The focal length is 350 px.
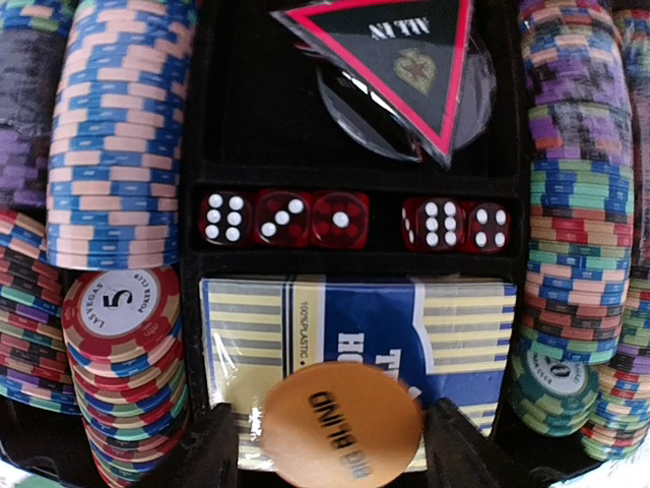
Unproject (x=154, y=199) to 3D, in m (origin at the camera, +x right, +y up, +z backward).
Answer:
(-0.042, 0.010, -0.077)

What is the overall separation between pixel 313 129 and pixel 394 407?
0.281 ft

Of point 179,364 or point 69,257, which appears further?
point 179,364

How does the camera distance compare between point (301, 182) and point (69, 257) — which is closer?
point (69, 257)

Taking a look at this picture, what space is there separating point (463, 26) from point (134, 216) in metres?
0.11

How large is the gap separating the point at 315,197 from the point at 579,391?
0.359 ft

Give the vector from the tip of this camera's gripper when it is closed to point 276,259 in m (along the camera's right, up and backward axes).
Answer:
(-0.015, 0.047, -0.002)

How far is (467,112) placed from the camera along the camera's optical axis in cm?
10.0

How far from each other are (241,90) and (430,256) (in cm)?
7.9

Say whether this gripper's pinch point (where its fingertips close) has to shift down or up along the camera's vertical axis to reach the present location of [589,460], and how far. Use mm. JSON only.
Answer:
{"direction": "down", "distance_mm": 36}

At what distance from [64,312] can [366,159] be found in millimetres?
106

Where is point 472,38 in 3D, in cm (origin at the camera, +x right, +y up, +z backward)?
(5.0, 7.0, -9.8)

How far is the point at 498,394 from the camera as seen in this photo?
0.305 feet

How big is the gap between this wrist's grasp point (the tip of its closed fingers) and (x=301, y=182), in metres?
0.07

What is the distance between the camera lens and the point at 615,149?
0.07 meters

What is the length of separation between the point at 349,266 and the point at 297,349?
0.03 m

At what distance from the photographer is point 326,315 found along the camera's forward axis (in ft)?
0.29

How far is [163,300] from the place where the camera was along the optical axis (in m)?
0.09

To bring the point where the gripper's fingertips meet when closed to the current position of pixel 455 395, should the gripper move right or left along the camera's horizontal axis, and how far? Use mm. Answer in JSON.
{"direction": "right", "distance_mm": 37}

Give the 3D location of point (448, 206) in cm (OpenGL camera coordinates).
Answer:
(3.5, 1.0, -9.6)

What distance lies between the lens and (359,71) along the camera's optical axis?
0.09 m

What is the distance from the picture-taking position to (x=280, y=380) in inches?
3.56

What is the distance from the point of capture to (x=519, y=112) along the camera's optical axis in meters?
0.09

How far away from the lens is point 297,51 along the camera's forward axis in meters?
0.10
